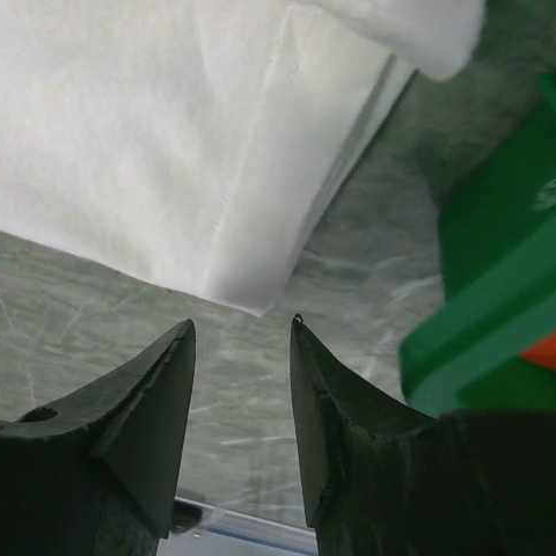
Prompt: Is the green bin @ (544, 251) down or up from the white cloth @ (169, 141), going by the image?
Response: down

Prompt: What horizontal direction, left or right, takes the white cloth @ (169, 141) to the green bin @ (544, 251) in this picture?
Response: right

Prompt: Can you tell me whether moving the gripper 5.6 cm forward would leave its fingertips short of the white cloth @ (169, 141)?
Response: no

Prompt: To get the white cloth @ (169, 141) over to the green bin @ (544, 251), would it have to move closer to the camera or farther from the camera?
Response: closer

